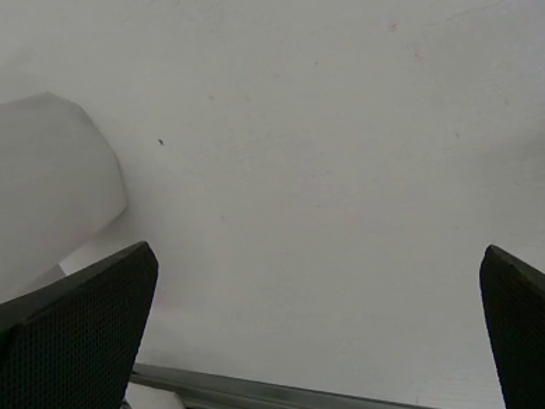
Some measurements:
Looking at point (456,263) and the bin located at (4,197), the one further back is the bin located at (4,197).
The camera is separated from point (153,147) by 53.5 cm.
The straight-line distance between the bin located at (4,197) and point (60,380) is 45.1 cm.
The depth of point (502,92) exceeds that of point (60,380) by 17.3 cm.
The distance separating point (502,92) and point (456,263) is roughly 12.6 cm.
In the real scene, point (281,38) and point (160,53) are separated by 13.6 cm, point to point.
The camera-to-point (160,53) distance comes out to 45.9 cm.
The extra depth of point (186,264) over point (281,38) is 24.3 cm.
